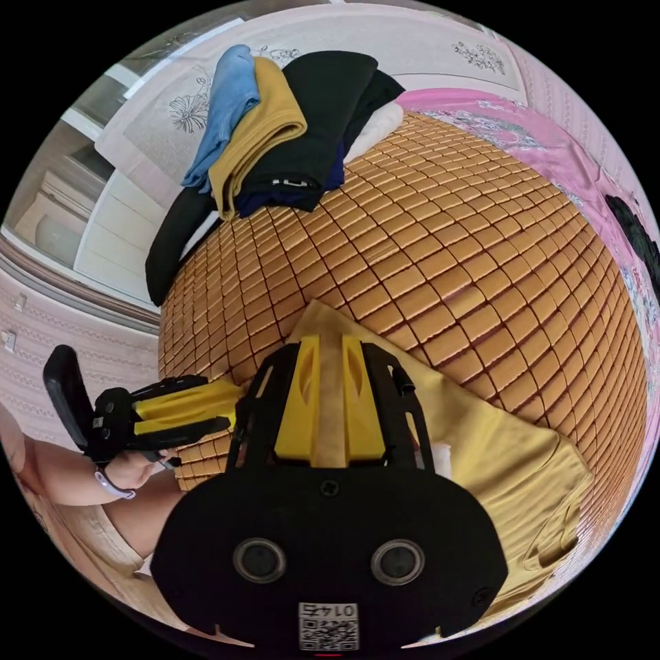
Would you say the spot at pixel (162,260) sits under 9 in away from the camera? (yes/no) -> no
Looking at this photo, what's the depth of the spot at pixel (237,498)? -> approx. 3.9 cm
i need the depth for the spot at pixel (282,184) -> approx. 23.3 cm
